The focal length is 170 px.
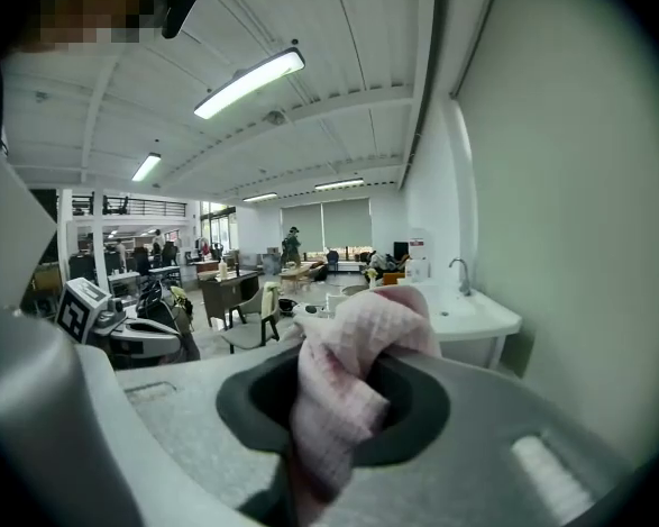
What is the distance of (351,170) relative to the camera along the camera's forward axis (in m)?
3.708

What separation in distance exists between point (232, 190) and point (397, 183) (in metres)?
5.240

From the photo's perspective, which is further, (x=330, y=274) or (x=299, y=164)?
(x=330, y=274)

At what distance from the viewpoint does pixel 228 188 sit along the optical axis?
4.623m

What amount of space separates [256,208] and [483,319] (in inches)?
239.01

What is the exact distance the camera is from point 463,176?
1.181m

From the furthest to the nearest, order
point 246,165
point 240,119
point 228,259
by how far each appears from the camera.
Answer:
1. point 228,259
2. point 246,165
3. point 240,119

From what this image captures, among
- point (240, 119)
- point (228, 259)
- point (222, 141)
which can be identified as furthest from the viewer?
point (228, 259)

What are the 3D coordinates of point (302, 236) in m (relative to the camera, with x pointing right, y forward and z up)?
(-0.922, 5.699, 0.919)

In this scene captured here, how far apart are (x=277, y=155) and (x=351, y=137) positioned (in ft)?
5.152

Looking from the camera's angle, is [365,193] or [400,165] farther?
[365,193]

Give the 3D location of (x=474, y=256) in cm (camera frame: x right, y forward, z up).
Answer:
(129.9, 124.8, 4.6)

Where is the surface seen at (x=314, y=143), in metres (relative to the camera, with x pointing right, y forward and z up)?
(-0.280, 2.746, 2.243)

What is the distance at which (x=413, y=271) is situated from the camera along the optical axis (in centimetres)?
244.3

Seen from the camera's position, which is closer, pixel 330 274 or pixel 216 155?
pixel 216 155

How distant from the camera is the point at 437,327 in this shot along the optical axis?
71.4 centimetres

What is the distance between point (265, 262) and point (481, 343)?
6152 millimetres

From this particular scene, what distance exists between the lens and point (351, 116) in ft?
6.490

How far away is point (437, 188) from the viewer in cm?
177.2

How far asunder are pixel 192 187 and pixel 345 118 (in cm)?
458.7

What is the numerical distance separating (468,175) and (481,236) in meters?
0.563

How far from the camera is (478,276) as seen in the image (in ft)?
3.937

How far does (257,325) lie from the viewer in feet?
5.301
